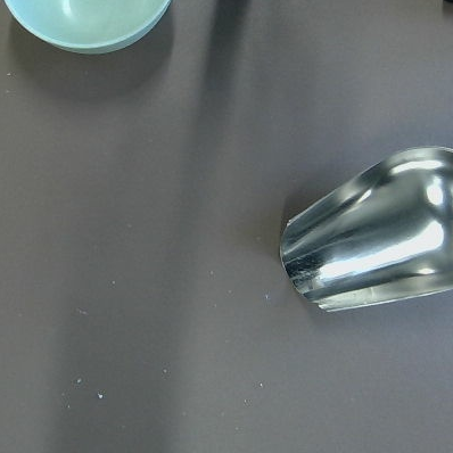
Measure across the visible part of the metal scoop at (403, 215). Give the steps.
True size ≈ 9.9 cm
Edge pixels: (392, 154), (419, 294)
Apparent size = √((419 − 392)² + (294 − 154)²) = 143 px
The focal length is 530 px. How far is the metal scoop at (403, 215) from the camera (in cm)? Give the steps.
Distance = focal length × true size ÷ apparent size = 530 × 9.9 ÷ 143 = 36.7 cm
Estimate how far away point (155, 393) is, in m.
0.388
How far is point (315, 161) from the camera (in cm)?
40.4
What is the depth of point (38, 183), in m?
0.418
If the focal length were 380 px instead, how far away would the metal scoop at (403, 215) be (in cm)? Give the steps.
Distance = focal length × true size ÷ apparent size = 380 × 9.9 ÷ 143 = 26.3 cm
